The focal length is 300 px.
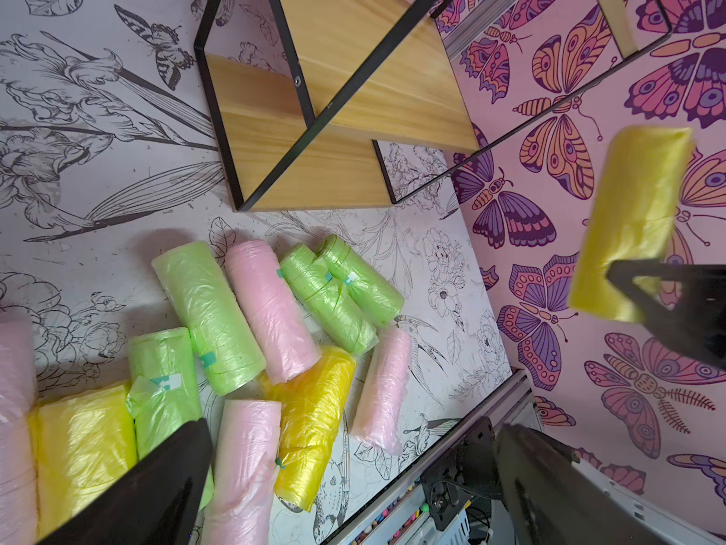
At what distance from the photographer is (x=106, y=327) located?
0.253 m

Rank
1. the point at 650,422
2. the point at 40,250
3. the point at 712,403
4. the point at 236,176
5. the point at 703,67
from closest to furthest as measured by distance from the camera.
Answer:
1. the point at 40,250
2. the point at 236,176
3. the point at 703,67
4. the point at 712,403
5. the point at 650,422

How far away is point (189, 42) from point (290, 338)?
0.370 metres

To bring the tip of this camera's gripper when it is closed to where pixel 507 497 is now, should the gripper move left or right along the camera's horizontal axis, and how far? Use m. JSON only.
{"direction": "right", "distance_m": 0.046}

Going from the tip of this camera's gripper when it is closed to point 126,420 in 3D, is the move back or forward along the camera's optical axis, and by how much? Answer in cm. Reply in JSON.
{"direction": "forward", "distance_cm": 12.0}

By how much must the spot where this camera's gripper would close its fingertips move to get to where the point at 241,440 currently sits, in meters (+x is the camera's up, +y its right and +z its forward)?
(-0.086, -0.102, 0.166)

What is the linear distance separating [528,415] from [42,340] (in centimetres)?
77.0

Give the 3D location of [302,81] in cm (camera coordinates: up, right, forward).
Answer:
(13.7, -4.6, 23.0)

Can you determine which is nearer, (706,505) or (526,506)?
(526,506)

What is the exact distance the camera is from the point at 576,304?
0.911 feet

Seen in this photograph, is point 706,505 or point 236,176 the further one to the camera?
point 706,505

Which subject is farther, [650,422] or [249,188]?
[650,422]

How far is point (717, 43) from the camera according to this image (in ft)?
1.524

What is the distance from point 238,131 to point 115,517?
15.39 inches

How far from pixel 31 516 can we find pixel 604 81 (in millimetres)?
872

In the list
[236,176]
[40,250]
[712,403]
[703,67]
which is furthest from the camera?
[712,403]

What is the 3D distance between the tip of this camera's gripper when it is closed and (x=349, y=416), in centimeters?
31.2

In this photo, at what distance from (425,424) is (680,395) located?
17.99 inches

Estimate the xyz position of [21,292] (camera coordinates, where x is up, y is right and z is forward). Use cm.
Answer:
(-1.4, -26.0, 22.5)

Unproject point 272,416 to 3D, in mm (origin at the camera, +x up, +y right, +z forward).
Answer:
(-123, -83, 278)

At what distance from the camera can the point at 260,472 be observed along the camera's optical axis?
0.841 ft

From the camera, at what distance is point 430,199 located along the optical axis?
646mm

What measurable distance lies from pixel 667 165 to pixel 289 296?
33.4cm

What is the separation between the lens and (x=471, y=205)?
2.520 ft

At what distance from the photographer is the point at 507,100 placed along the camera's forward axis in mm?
682

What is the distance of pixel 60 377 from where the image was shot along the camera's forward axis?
0.748 feet

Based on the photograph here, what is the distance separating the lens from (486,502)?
47.5 centimetres
